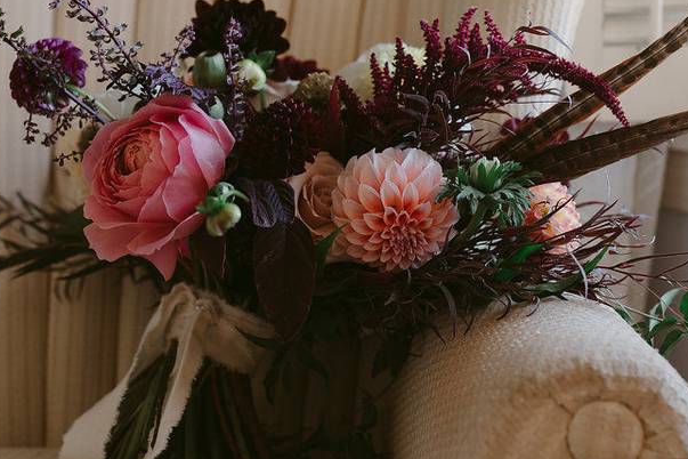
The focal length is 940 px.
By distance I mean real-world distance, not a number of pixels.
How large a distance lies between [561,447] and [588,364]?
54mm

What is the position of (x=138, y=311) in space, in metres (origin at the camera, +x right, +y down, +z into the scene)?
(-0.24, 0.10, 1.12)

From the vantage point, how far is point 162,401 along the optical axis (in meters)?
0.86

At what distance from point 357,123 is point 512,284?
0.57 feet

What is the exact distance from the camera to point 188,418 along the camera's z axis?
2.76 feet

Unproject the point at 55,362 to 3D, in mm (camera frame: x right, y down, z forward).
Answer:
(-342, 157, 1139)

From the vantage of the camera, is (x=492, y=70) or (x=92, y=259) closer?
(x=492, y=70)

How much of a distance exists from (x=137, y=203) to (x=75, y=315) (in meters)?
0.50

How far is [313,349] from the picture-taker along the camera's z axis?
99 centimetres

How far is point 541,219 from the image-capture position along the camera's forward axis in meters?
0.70

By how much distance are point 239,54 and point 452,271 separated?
246 mm

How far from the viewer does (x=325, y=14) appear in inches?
46.5

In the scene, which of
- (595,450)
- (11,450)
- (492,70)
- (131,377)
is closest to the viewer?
(595,450)

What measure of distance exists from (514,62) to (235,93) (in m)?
0.22

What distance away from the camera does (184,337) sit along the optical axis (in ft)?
2.70

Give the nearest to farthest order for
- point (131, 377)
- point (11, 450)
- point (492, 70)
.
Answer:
point (492, 70) → point (131, 377) → point (11, 450)

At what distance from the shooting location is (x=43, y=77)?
2.34 feet

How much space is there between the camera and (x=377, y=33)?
1.15 meters

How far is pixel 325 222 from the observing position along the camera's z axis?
74cm

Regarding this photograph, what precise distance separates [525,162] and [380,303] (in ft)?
0.53

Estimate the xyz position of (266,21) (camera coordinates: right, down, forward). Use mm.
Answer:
(-68, -181, 815)

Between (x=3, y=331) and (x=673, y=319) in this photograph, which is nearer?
(x=673, y=319)

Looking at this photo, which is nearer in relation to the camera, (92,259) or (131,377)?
(131,377)
